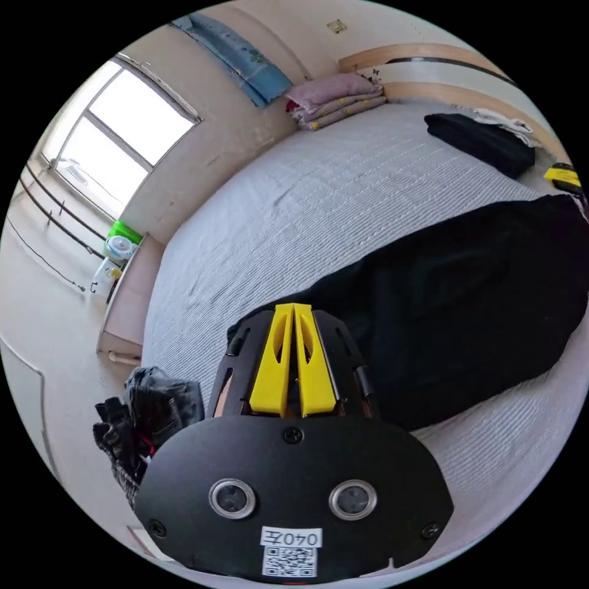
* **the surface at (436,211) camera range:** 11.6 inches.
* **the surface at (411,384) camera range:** 8.1 inches.
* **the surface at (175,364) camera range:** 21.4 inches.
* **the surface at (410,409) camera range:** 7.5 inches.
